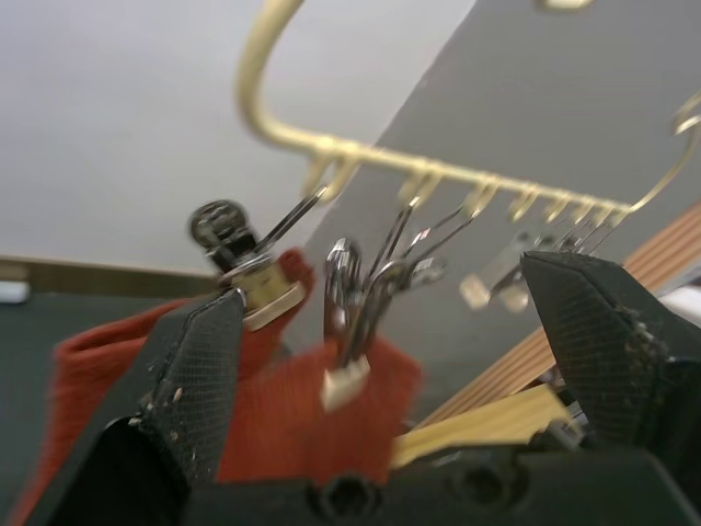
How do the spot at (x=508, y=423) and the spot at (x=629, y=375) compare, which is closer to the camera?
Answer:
The spot at (x=508, y=423) and the spot at (x=629, y=375) differ in depth, and the closer of them is the spot at (x=629, y=375).
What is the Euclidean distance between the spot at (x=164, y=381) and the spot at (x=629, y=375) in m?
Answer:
distance from the spot at (x=164, y=381) to the spot at (x=629, y=375) is roughly 0.073 metres
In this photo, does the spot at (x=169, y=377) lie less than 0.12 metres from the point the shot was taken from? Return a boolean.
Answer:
true
